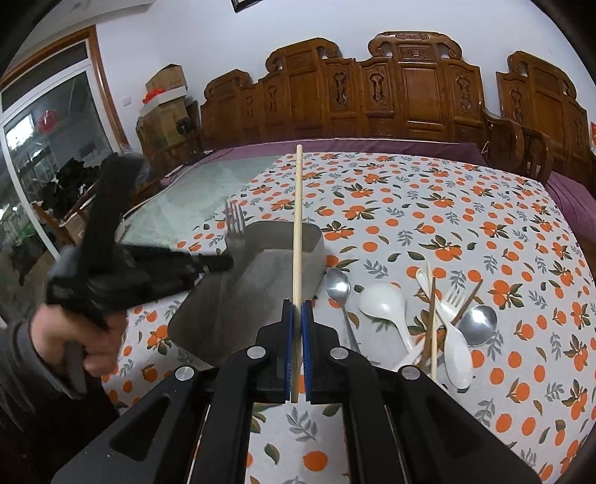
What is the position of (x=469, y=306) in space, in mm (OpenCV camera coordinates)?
(201, 65, 205)

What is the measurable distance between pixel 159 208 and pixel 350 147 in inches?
34.58

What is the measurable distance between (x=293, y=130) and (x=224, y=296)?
4.409 ft

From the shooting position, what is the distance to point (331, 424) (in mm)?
160

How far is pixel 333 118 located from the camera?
117.7cm

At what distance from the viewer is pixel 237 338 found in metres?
0.252

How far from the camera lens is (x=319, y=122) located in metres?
1.234

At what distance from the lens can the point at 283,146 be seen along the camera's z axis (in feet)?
4.201

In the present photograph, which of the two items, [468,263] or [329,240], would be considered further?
[329,240]

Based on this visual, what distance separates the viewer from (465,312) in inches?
7.92

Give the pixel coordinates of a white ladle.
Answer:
(384, 305)

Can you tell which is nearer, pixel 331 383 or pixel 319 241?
pixel 331 383

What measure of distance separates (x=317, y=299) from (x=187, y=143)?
1965mm

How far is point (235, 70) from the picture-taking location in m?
1.295

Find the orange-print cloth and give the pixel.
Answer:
(465, 223)

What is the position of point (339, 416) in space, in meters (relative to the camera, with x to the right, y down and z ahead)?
(0.038, 0.148, 0.165)

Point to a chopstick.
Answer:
[298, 223]

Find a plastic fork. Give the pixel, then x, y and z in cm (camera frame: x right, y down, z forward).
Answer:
(453, 298), at (18.5, 5.5, 22.1)

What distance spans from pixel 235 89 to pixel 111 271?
1.829 metres

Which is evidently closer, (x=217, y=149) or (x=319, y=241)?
(x=319, y=241)

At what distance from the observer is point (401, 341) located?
0.204 metres
